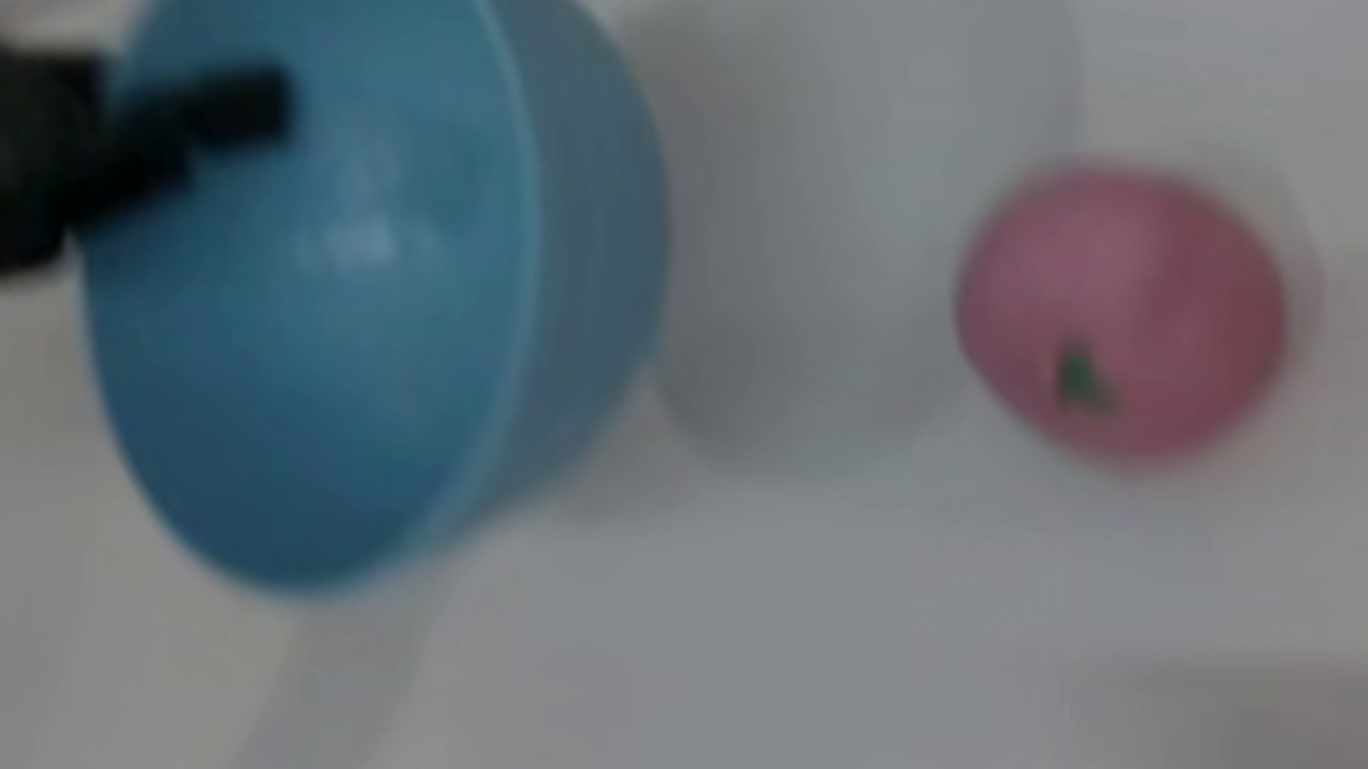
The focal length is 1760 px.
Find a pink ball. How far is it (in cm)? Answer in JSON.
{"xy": [1123, 311], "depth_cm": 33.6}
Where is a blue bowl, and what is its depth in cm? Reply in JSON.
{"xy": [390, 311], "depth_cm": 43.5}
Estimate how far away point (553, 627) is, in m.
0.47
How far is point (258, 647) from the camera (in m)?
0.55
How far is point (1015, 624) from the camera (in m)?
0.38
